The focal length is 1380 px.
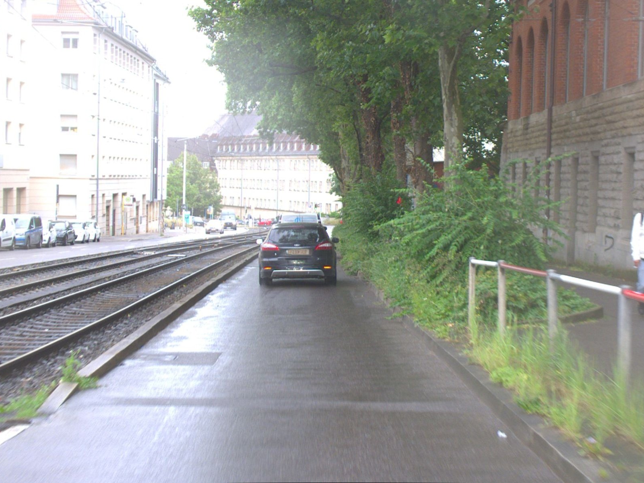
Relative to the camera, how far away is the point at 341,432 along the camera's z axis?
33.2 ft

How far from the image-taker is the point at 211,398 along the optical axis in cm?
1181

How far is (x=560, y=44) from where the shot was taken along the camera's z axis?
41153 millimetres

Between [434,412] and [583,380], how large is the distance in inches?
52.3

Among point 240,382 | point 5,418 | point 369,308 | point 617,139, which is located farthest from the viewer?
point 617,139

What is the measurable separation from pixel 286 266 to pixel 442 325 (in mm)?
13766

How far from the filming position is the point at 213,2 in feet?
169

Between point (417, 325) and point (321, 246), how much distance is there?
11614mm

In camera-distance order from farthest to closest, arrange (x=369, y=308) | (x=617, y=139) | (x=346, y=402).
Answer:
1. (x=617, y=139)
2. (x=369, y=308)
3. (x=346, y=402)

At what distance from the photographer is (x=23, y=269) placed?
36417 millimetres

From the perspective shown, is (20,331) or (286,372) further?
(20,331)

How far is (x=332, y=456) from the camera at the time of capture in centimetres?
919

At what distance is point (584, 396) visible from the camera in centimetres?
883

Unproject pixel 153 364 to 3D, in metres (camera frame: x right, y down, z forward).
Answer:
(-1.78, 1.29, 14.61)

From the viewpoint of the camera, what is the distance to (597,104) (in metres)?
34.7

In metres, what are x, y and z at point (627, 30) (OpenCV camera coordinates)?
(7.01, -4.80, 31.57)

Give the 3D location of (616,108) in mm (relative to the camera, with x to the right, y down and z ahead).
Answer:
(6885, -3101, 32221)

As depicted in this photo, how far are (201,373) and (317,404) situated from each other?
8.15ft

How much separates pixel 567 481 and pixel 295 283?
23084 mm

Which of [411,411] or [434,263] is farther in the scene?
[434,263]

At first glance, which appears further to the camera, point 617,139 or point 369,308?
point 617,139

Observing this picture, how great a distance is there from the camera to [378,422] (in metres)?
10.7

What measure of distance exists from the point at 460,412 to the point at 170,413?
91.8 inches
